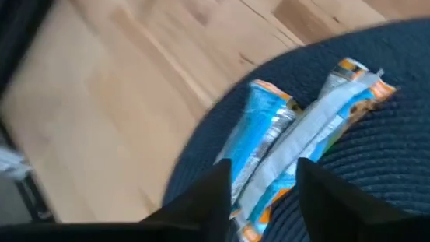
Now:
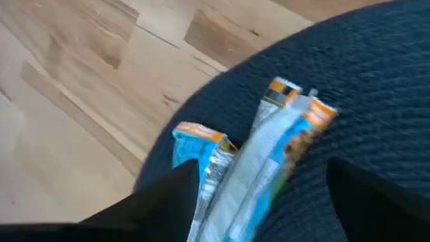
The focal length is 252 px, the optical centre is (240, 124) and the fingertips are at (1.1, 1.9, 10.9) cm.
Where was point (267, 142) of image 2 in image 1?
[336, 103]
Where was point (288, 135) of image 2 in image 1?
[356, 100]
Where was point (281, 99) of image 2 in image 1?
[350, 74]
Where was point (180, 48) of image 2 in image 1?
[266, 19]
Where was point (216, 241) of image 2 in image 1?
[274, 174]
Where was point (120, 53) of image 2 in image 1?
[211, 14]
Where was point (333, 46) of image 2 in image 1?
[401, 42]
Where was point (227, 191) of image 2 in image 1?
[292, 136]
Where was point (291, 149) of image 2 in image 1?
[356, 110]
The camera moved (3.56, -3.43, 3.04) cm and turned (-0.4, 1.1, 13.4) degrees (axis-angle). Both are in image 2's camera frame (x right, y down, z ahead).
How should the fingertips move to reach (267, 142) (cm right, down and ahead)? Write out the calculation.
Same point in image 1: (336, 103)
Lens distortion: small
With the camera's turn undone = (336, 103) rotated by (0.4, -1.1, -13.4) degrees = (323, 80)
Disparity in y = 80 - 142 = -62 px
Pixels from centre = 80 - 124 = -44 px
Depth = (focal length * move down - pixels from centre * move ahead) / disparity = (252 * (-3.43) - (-44) * 3.04) / (-62) = (-864.36 - (-133.76)) / (-62) = -730.6 / (-62) = 11.8 cm
Right of the camera = (x - centre x) * depth / focal length = (267 - 240) * 11.8 / 252 = 1.3 cm
Down from the camera = (y - centre y) * depth / focal length = (142 - 124) * 11.8 / 252 = 0.8 cm
Offset = (right, down, depth) - fingertips = (1.3, 0.8, 11.8) - (1.1, 1.9, 10.9) = (0.2, -1.1, 0.9) cm
Between the fingers? maybe
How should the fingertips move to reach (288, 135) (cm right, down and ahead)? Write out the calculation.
Same point in image 1: (356, 100)
Lens distortion: small
With the camera's turn undone = (356, 100) rotated by (0.4, -1.1, -13.4) degrees = (342, 73)
Disparity in y = 73 - 135 = -62 px
Pixels from centre = 73 - 124 = -51 px
Depth = (focal length * move down - pixels from centre * move ahead) / disparity = (252 * (-3.43) - (-51) * 3.04) / (-62) = (-864.36 - (-155.04)) / (-62) = -709.32 / (-62) = 11.4 cm
Right of the camera = (x - centre x) * depth / focal length = (288 - 240) * 11.4 / 252 = 2.2 cm
Down from the camera = (y - centre y) * depth / focal length = (135 - 124) * 11.4 / 252 = 0.5 cm
Offset = (right, down, depth) - fingertips = (2.2, 0.5, 11.4) - (1.1, 1.9, 10.9) = (1.1, -1.4, 0.5) cm
Between the fingers? maybe
